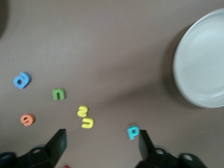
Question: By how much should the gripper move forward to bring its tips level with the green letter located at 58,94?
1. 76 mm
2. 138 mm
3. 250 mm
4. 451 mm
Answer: 2

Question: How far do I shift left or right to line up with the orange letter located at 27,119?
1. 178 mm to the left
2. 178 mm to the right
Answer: 1

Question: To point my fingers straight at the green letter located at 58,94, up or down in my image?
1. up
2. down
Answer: 1

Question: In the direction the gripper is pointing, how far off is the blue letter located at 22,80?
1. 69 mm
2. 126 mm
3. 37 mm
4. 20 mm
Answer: 2

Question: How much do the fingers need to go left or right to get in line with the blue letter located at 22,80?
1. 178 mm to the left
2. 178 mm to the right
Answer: 1

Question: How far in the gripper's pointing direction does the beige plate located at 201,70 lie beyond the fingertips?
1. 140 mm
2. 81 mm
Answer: 1

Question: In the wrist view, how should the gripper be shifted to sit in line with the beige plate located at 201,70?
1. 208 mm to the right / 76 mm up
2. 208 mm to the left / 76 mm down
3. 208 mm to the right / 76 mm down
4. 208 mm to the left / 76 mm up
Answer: 1

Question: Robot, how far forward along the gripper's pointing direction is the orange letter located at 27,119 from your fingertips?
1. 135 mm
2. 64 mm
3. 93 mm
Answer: 1

